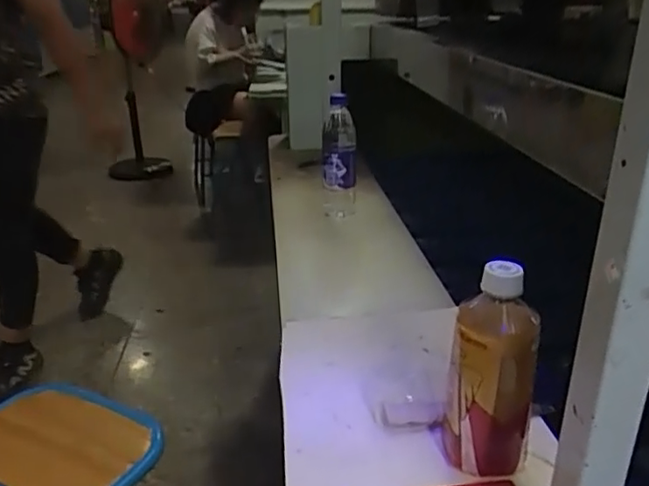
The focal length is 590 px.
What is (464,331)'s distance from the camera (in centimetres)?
46.6

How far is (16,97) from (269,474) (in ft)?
3.712

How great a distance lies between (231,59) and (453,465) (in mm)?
2458

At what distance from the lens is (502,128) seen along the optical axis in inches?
42.42

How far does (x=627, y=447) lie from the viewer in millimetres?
344

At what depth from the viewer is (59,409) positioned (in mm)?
959

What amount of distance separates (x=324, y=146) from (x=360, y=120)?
0.721 ft

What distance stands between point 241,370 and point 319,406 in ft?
4.010

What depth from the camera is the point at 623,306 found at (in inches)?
11.96

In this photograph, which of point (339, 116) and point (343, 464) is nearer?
point (343, 464)

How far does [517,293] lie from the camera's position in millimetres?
461

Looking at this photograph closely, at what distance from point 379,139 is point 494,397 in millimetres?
900

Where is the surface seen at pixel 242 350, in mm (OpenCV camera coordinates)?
(-258, 341, 1867)

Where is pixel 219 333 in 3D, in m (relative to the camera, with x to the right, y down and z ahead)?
(-0.353, 0.303, 1.981)

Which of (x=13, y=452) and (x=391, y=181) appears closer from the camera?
(x=13, y=452)

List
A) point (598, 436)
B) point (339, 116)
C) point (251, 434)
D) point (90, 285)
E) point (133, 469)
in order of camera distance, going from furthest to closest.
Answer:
point (90, 285)
point (251, 434)
point (339, 116)
point (133, 469)
point (598, 436)

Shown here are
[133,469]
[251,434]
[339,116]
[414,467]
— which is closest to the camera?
[414,467]

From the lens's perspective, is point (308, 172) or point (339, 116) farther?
point (308, 172)

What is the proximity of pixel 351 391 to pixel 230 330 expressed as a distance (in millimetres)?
1407

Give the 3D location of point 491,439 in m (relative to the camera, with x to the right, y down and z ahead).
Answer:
(0.138, 0.162, 0.488)

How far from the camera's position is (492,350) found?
45.2cm

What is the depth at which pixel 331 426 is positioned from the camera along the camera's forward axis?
1.832ft

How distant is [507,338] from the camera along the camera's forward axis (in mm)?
446
